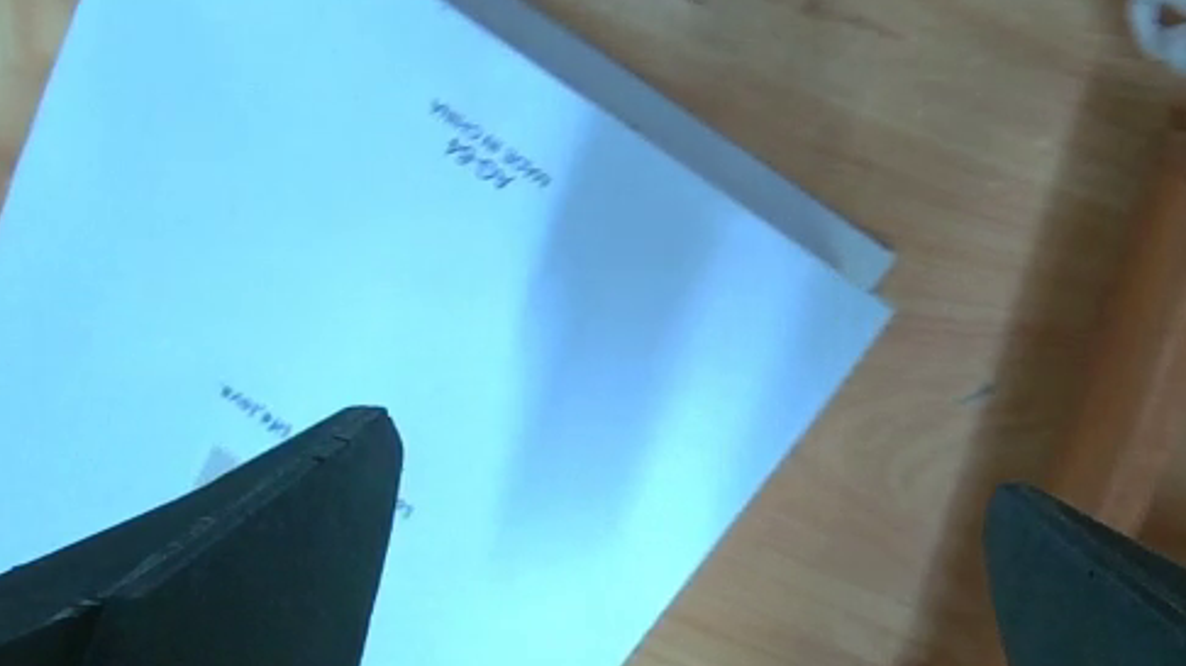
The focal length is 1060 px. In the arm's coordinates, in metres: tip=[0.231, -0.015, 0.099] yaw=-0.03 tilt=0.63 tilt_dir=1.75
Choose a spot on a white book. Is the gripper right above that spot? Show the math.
White book: at (364, 203)
Going straight down, the gripper lands at: (721, 399)
Offset right in the picture ≈ -0.066 m
Offset up in the picture ≈ 0.034 m
Picture right, in the arm's axes = (cos(yaw), sin(yaw)) = (cos(-0.03), sin(-0.03)) = (1.000, -0.030)
Picture up, in the arm's axes = (-sin(yaw), cos(yaw)) = (0.030, 1.000)
Move = offset right * picture right + offset up * picture up = -0.066 * (1.000, -0.030) + 0.034 * (0.030, 1.000) = (-0.065, 0.036) m
New position = tip + move = (0.231, -0.015) + (-0.065, 0.036) = (0.166, 0.021) m
Distance to move = sqrt((-0.065)^2 + 0.036^2) = 0.074 m
Lined up (within 0.02 m)? 0.074 >= 0.02, so no
